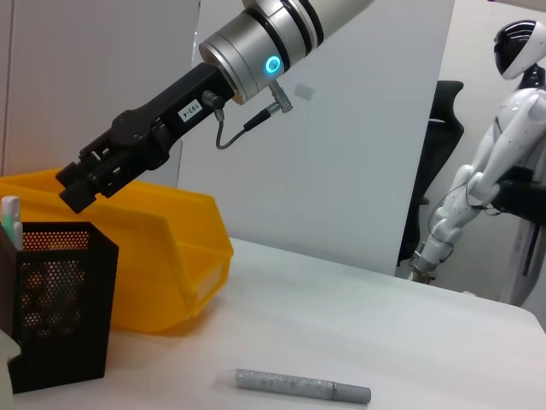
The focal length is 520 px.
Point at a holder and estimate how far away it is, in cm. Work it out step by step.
Position in the image: (55, 300)
Endpoints: (59, 222), (59, 385)
Size in the image = 385 − 222 = 163 px
Actual size ≈ 12.9 cm
Distance from the camera = focal length × actual size / size in the image = 520 × 12.9 / 163 = 41.2 cm
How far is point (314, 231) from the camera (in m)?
0.89
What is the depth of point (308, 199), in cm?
88.0
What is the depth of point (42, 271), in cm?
36.6
